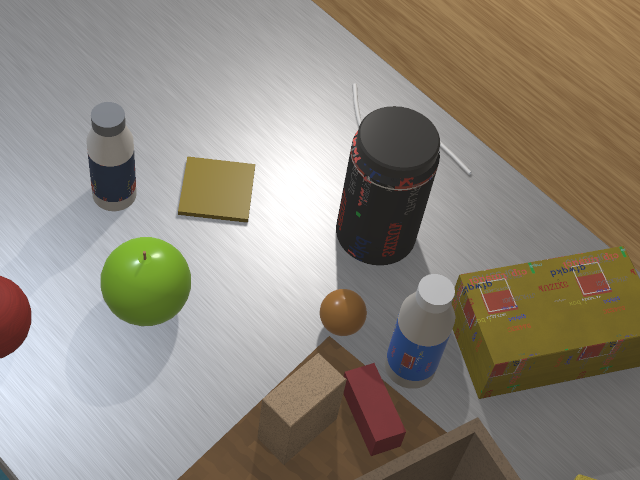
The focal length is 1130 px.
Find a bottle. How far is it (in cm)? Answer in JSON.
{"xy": [421, 333], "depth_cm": 93.2}
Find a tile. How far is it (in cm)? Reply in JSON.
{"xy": [217, 189], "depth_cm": 110.5}
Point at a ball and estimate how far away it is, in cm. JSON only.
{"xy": [343, 312], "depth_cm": 99.8}
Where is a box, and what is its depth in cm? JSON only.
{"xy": [548, 321], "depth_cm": 98.6}
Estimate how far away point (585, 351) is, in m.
0.98
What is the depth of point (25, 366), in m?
0.98
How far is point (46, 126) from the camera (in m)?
1.14
